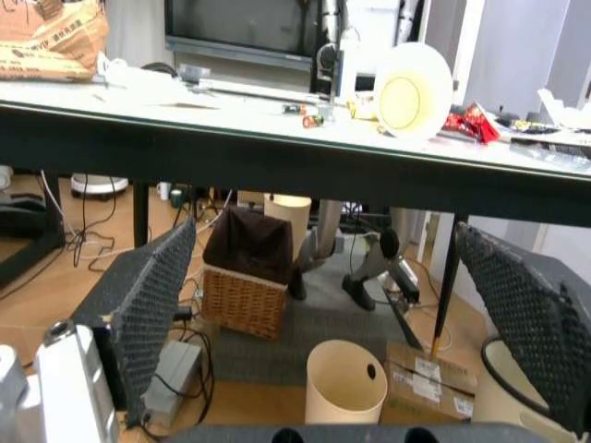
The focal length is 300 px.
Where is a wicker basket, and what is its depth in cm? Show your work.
Location: (241, 302)
Edge pixels: (203, 292), (280, 313)
Apparent span = sqrt((280 - 203)^2 + (313 - 292)^2) = 80 px
Actual span: about 28.8 cm
Depth = focal length * actual span / apparent span = 300 * 28.8 / 80 = 108.0 cm
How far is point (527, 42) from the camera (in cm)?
132.1
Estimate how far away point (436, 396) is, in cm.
87.5
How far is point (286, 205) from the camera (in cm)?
145.0
